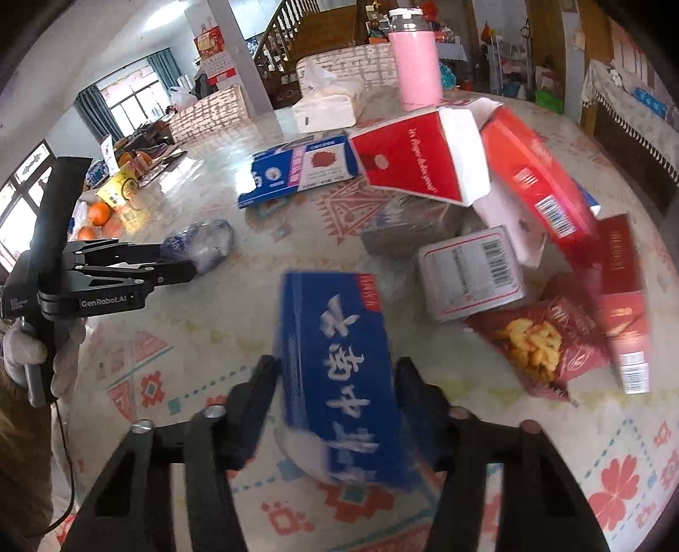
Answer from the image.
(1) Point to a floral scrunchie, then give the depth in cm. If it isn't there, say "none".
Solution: none
(2) Need the closer of the blue box near <344, 374> and pixel <247, 168> to the camera. If it isn't there, say "none".
Solution: blue box near <344, 374>
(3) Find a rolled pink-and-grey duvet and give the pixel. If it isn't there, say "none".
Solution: none
